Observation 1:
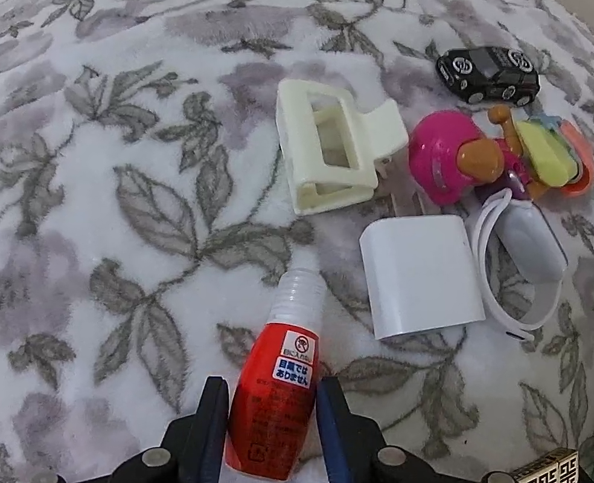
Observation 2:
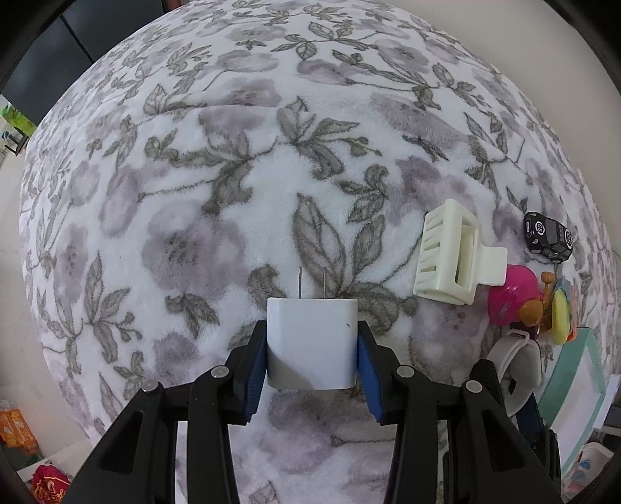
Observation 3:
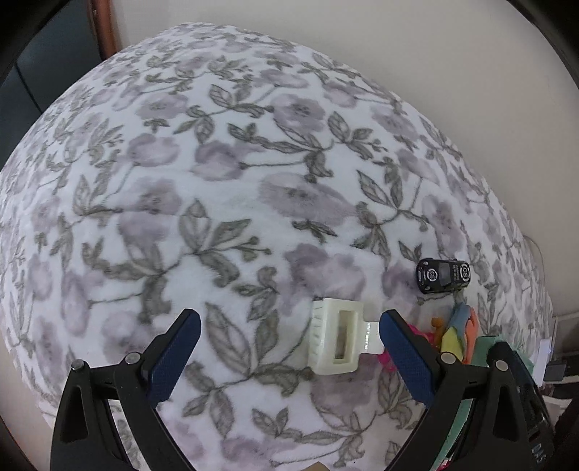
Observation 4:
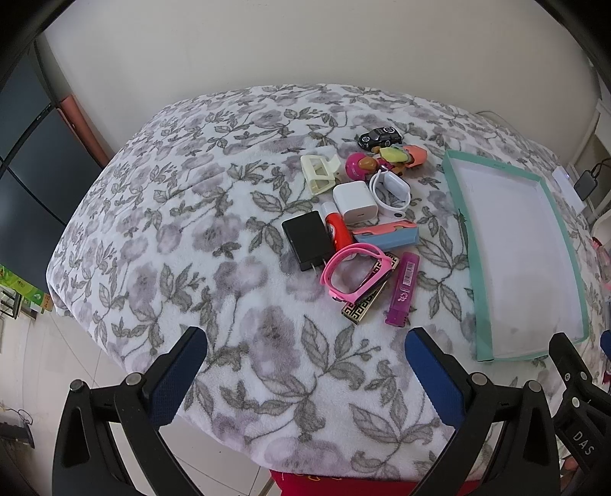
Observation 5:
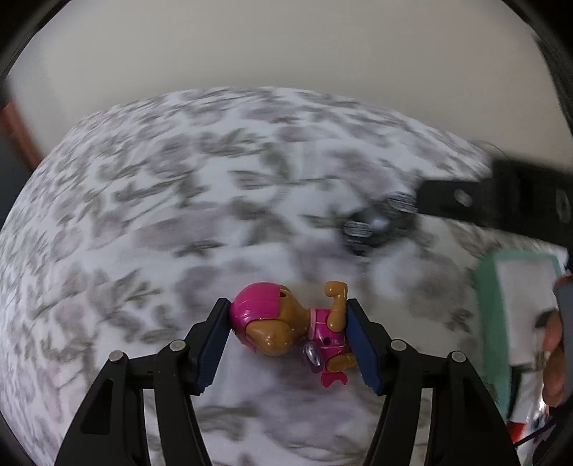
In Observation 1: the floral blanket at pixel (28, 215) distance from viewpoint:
14.6 cm
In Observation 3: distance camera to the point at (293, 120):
21.3 cm
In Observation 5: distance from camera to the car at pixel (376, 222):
14.3 cm
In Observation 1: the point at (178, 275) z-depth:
14.3 cm
